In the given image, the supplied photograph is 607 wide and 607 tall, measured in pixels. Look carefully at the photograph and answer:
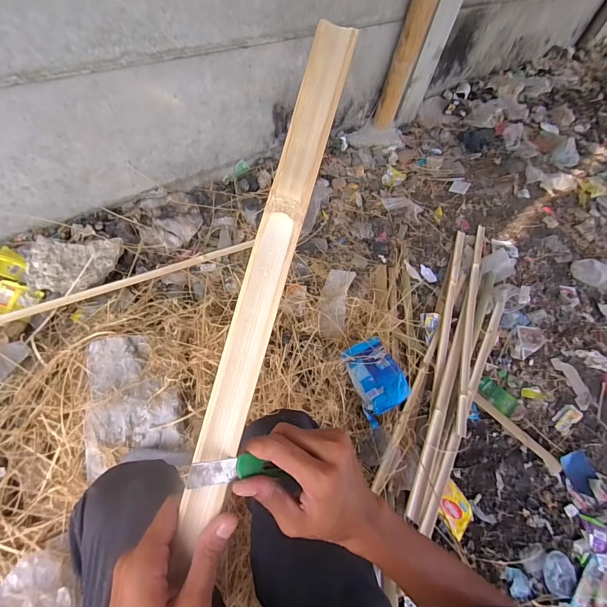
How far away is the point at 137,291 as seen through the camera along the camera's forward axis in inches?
39.85

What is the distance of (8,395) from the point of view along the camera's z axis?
0.810 metres

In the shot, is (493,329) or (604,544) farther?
(493,329)

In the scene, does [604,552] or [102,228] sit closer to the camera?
[604,552]

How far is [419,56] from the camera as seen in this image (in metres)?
1.472

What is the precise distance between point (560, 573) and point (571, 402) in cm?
43.7

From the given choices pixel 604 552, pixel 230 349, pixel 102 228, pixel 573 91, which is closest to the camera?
pixel 230 349

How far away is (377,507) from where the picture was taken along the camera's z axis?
0.334 meters

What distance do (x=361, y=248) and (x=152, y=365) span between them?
80.3 cm

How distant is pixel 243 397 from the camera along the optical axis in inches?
11.09

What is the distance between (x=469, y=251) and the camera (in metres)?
1.312

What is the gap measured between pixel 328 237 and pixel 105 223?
2.445 ft

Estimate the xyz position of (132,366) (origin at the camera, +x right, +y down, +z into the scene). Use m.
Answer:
(-0.403, 0.147, 0.819)

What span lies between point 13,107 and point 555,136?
2.163m

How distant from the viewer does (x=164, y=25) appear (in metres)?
0.884

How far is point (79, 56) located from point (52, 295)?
0.609 meters

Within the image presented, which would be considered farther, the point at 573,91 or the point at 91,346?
the point at 573,91

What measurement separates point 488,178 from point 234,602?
1.714 meters

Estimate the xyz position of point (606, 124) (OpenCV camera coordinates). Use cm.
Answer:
(158.5, -93.5, 182.4)

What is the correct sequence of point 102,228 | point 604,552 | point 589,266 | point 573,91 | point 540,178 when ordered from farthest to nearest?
point 573,91, point 540,178, point 589,266, point 102,228, point 604,552

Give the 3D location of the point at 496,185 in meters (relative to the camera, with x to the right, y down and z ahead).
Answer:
(0.832, -0.508, 1.504)

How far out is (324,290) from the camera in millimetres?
1118

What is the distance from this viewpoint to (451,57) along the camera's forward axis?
1731mm
